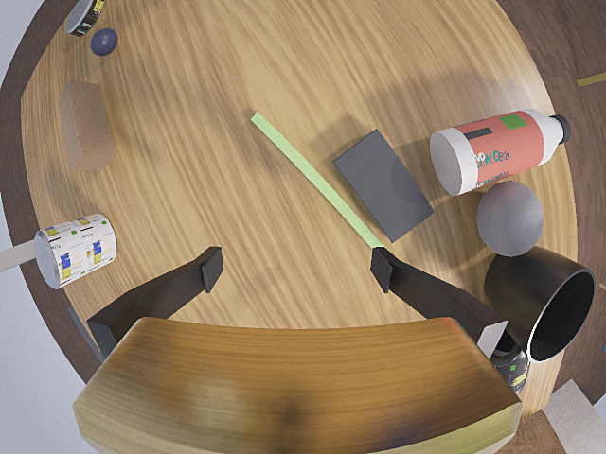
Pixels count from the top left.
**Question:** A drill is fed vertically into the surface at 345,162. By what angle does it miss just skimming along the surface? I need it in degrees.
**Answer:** 90

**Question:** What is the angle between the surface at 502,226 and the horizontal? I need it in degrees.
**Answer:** 51

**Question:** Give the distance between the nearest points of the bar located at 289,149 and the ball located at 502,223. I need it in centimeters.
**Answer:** 7.7

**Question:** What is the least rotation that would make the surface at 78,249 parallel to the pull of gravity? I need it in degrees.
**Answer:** 0

